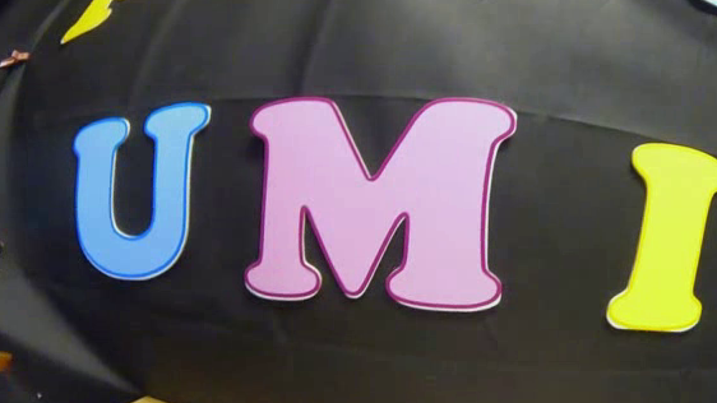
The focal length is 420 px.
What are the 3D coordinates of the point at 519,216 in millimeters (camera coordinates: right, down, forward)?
(198, 17, 477)

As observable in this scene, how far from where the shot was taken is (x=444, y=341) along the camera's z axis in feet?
1.656

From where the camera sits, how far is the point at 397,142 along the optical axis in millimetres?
511

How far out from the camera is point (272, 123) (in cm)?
55.3

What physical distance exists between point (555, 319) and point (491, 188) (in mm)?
215

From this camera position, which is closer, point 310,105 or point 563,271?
point 563,271

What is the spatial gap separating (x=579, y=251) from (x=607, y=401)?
27.4 cm

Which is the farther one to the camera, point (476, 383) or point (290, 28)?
point (290, 28)

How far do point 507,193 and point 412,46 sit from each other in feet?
0.874

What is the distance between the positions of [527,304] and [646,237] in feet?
0.634

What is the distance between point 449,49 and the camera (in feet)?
1.699

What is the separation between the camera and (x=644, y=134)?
1.469 feet

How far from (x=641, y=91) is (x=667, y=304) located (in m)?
0.354

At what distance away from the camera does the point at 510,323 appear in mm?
479

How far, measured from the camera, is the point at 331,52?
0.550 metres

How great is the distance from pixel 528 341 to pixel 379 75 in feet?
1.491

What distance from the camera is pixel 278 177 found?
0.549 metres

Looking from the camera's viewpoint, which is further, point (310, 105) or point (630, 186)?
point (310, 105)

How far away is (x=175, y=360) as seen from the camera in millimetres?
658

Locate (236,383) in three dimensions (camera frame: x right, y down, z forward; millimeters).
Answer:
(-235, 329, 624)

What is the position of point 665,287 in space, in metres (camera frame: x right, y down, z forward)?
(0.408, 0.117, 0.421)
